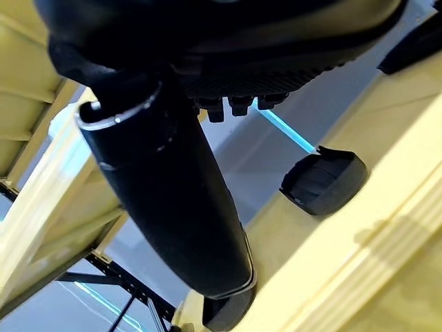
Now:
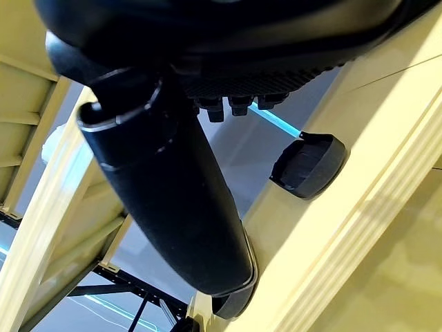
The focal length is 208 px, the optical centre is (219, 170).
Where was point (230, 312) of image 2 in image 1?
[220, 325]
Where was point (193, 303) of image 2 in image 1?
[182, 308]
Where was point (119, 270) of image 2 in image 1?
[112, 262]
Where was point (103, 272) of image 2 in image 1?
[95, 261]
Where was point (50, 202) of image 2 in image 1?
[50, 181]
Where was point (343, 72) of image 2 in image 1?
[368, 91]
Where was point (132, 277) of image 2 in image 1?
[124, 271]
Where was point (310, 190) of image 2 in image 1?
[323, 208]
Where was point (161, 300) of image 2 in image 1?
[149, 299]
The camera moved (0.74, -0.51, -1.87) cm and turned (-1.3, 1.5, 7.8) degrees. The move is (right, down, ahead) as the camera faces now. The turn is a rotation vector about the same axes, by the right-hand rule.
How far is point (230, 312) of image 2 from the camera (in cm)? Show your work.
In image 1: (220, 325)
Lens distortion: small
Without the rotation = (220, 325) rotated by (1.3, -1.5, -7.8) degrees = (235, 316)
Disparity in x = 235 - 230 = 5 px, too small to triangulate
Depth by eye ~ 37.6 cm
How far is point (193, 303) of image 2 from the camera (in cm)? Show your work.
In image 1: (182, 308)
Lens distortion: small
Without the rotation = (182, 308) rotated by (1.3, -1.5, -7.8) degrees = (196, 306)
Disparity in x = 196 - 193 = 3 px, too small to triangulate
Depth by eye ~ 71.5 cm
